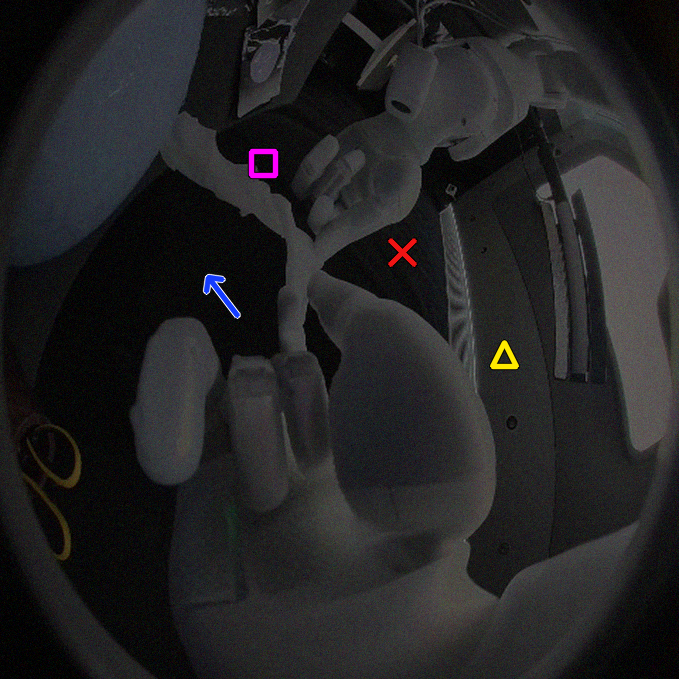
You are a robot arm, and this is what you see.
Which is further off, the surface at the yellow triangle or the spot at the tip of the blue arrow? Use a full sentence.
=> Looking at the surface at the yellow triangle and the spot at the tip of the blue arrow, the one further back is the surface at the yellow triangle.
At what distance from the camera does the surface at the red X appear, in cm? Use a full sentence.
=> The scene depth at the surface at the red X is 117.7 cm.
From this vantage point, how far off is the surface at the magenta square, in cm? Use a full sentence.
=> From the viewpoint of this photo, the surface at the magenta square is 65.4 cm away.
